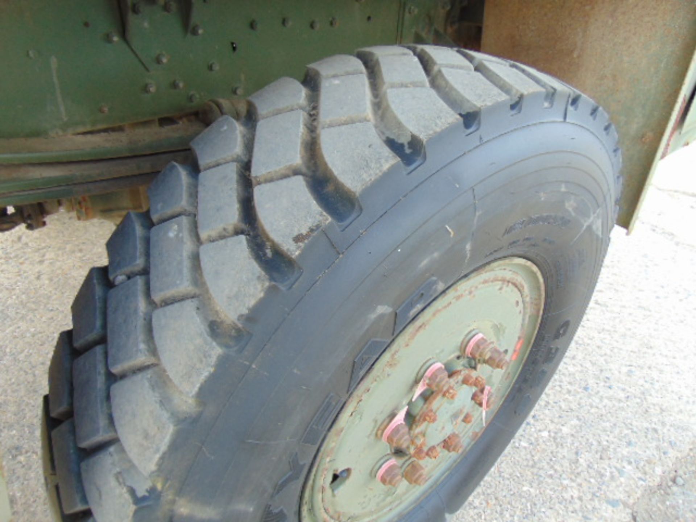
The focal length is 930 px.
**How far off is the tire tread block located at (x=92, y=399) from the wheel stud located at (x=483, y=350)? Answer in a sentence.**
The wheel stud located at (x=483, y=350) and the tire tread block located at (x=92, y=399) sit about 47.4 cm from each other.

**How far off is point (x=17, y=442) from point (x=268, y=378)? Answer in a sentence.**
Point (x=268, y=378) and point (x=17, y=442) sit about 77.1 cm from each other.

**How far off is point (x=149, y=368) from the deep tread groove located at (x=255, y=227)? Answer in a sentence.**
The deep tread groove located at (x=255, y=227) and point (x=149, y=368) sit about 17.0 cm from each other.

